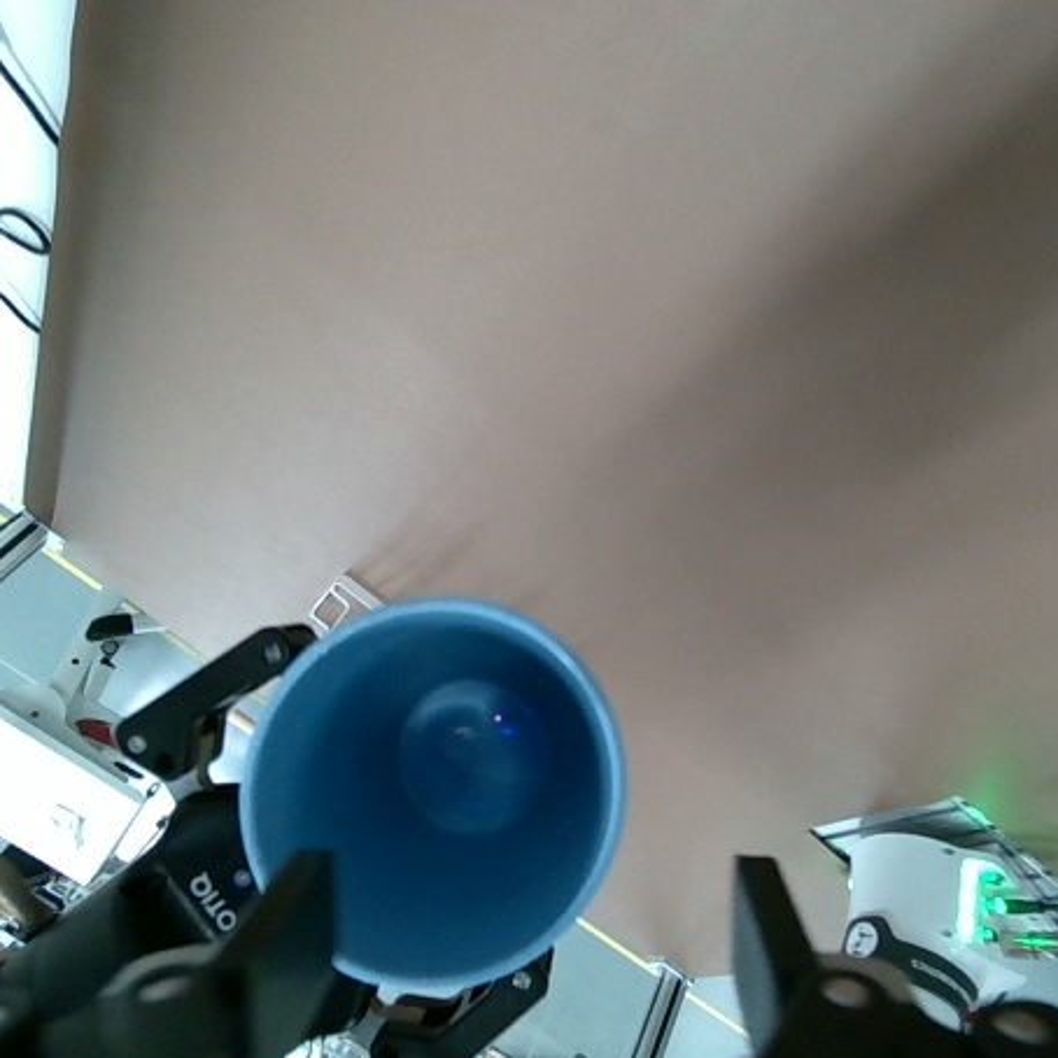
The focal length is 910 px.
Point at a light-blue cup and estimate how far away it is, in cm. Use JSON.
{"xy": [436, 746], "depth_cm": 22.5}
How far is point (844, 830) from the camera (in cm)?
94.7
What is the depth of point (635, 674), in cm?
90.2
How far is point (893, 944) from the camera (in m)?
0.816
